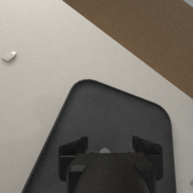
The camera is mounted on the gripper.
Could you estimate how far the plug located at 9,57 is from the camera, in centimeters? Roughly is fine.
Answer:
25 centimeters
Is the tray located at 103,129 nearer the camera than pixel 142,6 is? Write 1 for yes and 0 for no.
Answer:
1
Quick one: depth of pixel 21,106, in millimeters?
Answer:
217 millimeters
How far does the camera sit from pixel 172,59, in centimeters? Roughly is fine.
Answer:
160 centimeters
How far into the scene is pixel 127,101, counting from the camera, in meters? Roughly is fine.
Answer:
0.27 meters
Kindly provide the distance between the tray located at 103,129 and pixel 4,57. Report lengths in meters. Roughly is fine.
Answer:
0.23 meters
